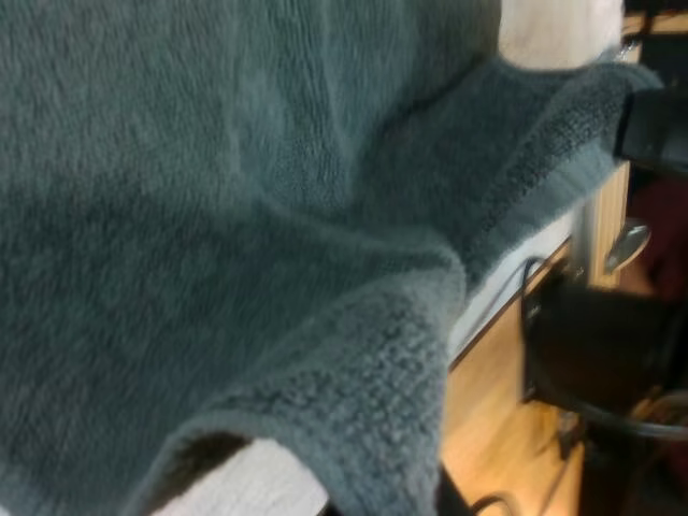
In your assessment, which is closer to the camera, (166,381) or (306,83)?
(166,381)

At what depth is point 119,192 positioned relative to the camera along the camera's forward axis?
0.356 feet

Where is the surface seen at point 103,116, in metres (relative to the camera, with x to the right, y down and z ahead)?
(-0.040, -0.024, 0.104)

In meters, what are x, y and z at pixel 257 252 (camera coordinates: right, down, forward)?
(-0.020, -0.003, 0.130)

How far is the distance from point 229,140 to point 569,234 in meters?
0.46

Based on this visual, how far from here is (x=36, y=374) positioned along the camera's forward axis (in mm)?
103

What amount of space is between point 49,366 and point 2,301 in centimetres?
2.2

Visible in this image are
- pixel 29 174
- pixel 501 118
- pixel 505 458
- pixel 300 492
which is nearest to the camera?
pixel 29 174

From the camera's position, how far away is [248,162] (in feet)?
0.42

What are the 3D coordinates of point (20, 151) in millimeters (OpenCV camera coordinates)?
(-52, -18, 101)

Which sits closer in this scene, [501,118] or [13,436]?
[13,436]

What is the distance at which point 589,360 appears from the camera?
0.47m

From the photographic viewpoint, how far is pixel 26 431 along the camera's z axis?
0.338 ft

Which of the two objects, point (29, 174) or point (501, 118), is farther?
point (501, 118)

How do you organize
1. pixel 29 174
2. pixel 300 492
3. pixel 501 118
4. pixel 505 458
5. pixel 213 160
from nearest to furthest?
pixel 29 174, pixel 213 160, pixel 501 118, pixel 300 492, pixel 505 458

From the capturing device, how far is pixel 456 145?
172mm

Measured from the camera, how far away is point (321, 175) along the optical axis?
0.481 ft

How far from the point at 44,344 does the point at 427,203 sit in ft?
0.31

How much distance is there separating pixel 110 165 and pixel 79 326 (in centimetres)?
2.7

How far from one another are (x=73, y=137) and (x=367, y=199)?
7.4 cm

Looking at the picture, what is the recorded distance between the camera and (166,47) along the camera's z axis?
0.11 metres

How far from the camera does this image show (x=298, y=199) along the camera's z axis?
0.14 m

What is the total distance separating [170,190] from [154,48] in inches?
0.92
